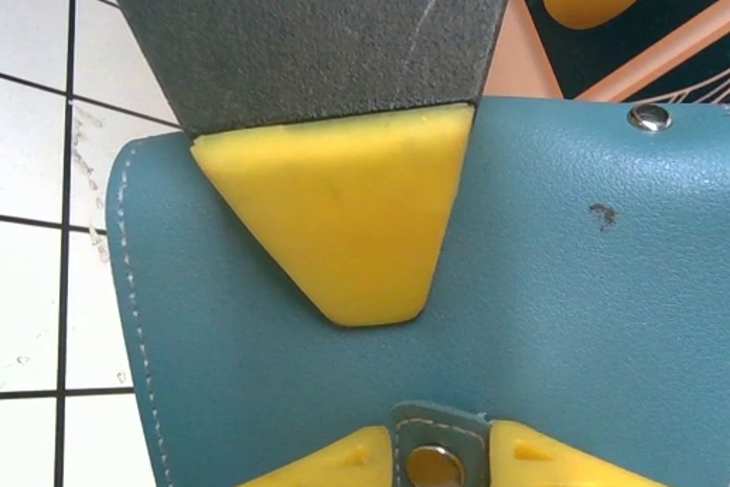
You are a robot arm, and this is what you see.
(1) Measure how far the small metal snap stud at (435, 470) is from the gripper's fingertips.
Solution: It's 0.4 centimetres.
